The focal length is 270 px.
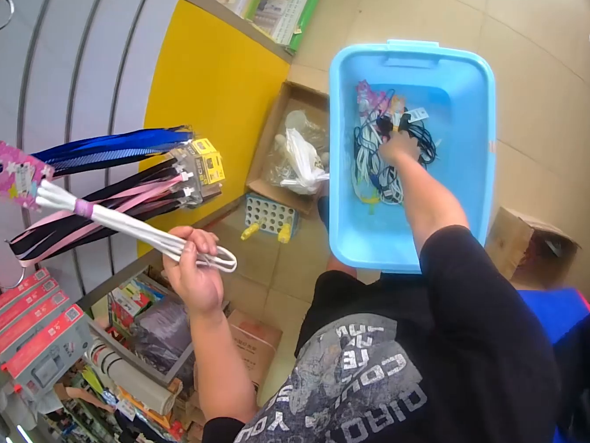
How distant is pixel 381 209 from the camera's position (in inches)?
30.60

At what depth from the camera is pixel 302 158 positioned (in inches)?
41.46

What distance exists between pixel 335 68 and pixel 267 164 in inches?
34.57

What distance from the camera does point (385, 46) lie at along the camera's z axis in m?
0.430

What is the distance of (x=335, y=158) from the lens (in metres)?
0.525

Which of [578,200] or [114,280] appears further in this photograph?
[578,200]

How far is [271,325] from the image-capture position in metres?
1.737

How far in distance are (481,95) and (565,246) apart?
1036mm

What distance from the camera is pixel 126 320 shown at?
2.395 metres

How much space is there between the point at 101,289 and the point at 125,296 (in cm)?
161.8

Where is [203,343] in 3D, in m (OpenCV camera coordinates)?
(-0.134, 0.173, 0.343)

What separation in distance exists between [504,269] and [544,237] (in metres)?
0.337

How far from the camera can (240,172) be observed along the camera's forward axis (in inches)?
46.39

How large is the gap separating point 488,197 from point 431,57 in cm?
31.4

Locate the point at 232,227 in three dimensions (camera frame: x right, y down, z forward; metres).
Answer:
(-0.365, 0.036, 1.548)

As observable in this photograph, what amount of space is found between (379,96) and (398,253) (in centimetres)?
41.8

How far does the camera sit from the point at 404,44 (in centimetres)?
41.2

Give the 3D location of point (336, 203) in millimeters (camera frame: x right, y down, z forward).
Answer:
(86, -36, 555)

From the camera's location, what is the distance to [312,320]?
725 mm
